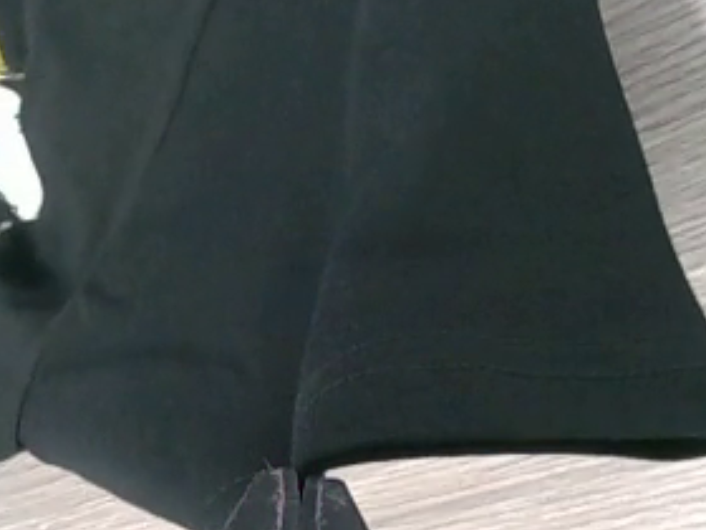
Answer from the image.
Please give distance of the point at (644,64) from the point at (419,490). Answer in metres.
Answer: 0.145
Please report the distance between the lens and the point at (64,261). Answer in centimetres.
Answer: 35.7
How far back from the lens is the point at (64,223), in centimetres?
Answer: 35.4
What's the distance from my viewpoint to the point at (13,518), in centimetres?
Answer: 41.0
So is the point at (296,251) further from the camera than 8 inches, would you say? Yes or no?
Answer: yes
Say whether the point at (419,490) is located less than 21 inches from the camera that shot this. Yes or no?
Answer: yes
